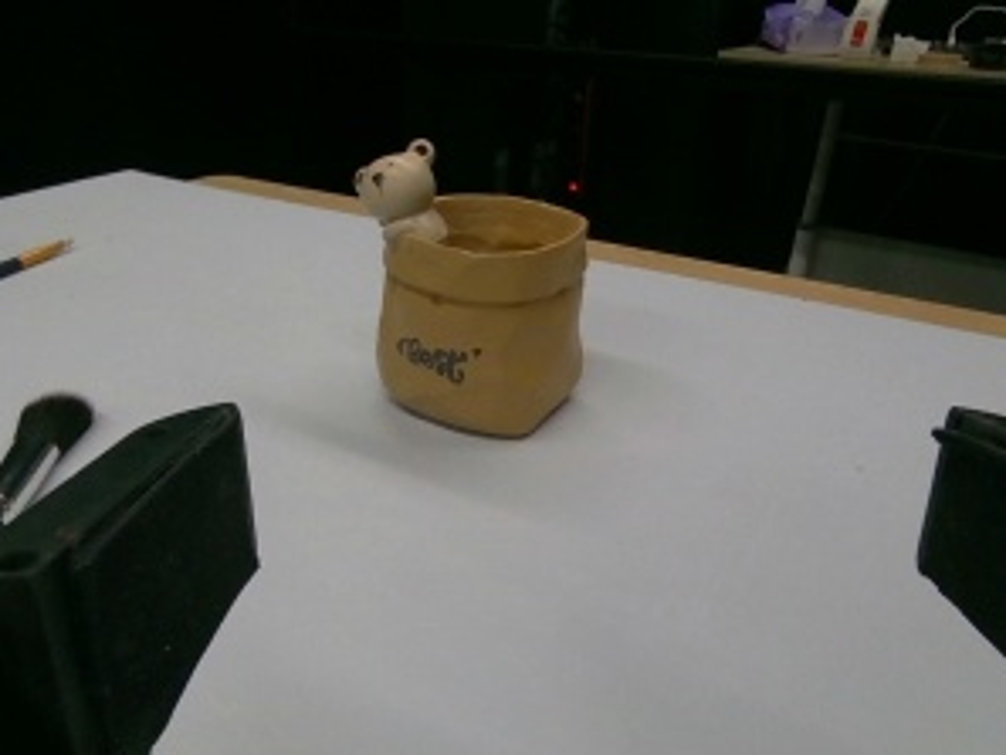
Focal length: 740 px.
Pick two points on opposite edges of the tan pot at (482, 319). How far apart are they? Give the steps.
Physical span ≈ 10.1 cm
Edge pixels: (472, 194), (472, 431)
Span in the image = 431 − 194 = 237 px
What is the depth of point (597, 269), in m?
0.470
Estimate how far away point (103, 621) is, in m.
0.061
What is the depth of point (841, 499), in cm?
26.4
